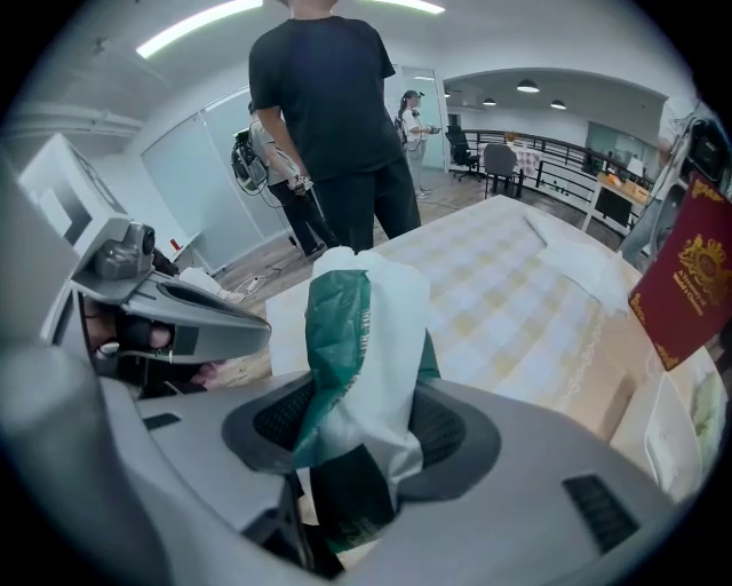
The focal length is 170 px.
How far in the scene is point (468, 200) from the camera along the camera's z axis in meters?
2.141

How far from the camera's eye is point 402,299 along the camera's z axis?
0.100m

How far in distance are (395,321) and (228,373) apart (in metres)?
1.616

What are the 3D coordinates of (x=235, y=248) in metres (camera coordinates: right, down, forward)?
(-2.204, -0.713, 2.512)

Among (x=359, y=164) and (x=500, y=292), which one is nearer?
(x=500, y=292)

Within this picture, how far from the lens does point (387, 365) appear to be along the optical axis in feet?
0.297

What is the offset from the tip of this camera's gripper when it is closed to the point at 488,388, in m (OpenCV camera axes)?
(0.147, 0.057, 0.049)

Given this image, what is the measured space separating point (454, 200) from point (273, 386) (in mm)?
2894

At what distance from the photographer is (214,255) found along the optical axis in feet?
7.811

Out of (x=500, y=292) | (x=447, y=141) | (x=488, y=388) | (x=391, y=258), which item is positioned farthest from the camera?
(x=447, y=141)

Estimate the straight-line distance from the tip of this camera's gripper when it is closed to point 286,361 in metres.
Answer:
0.179

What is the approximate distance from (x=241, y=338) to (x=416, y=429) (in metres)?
0.129

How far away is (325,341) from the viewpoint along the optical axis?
93 mm

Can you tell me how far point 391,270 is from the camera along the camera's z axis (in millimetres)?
107

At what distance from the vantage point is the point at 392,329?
9.5cm

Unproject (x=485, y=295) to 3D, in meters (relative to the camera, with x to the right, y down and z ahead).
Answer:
(0.188, 0.008, 0.237)

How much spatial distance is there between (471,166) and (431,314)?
13.609 ft

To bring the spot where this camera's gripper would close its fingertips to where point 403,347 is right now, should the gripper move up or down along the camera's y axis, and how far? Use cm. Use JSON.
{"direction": "up", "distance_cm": 2.1}

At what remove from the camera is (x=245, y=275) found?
2.121 m

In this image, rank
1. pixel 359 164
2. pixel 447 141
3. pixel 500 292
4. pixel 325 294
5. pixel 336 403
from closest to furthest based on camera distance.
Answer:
pixel 336 403 → pixel 325 294 → pixel 500 292 → pixel 359 164 → pixel 447 141

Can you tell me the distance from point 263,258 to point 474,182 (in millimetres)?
3924

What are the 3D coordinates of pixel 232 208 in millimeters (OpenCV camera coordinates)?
(-2062, -1284, 2182)

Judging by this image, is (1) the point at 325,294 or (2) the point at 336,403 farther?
(1) the point at 325,294

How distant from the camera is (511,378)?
15.3 centimetres

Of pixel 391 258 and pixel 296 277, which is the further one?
pixel 296 277

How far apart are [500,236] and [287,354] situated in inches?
19.19

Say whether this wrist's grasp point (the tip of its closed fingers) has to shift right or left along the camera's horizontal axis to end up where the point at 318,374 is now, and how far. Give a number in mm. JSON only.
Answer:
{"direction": "left", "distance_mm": 19}
